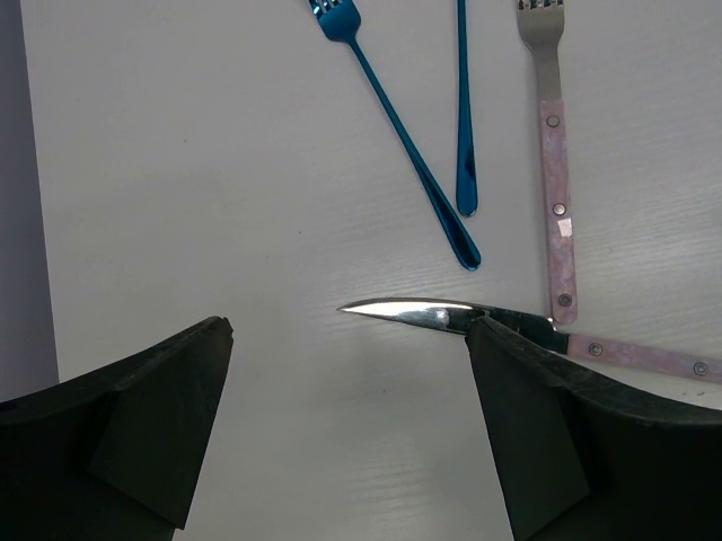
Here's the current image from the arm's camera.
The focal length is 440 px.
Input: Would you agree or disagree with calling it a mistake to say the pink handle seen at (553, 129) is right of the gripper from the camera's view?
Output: disagree
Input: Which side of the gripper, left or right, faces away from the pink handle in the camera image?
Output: left
